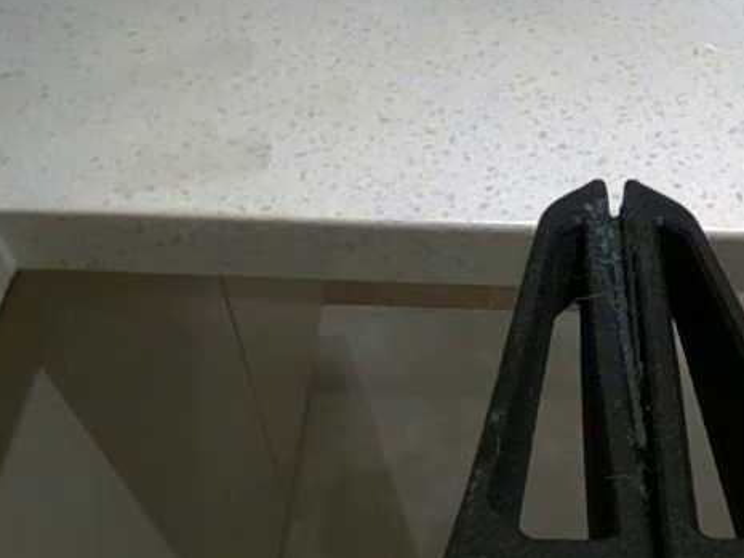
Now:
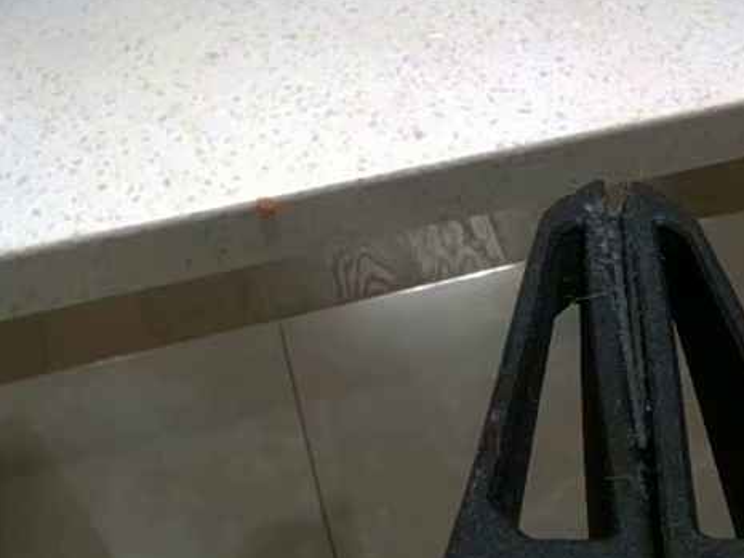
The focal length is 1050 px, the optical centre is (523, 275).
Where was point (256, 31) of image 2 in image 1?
out of view
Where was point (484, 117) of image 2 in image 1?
out of view
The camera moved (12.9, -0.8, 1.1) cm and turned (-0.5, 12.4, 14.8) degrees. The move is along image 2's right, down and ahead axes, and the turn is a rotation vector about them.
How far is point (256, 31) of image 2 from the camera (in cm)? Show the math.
Same point in image 1: out of view, so can't triangulate
Estimated depth ~ 49.6 cm
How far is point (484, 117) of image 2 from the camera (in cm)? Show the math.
Same point in image 1: out of view, so can't triangulate
Estimated depth ~ 46.1 cm
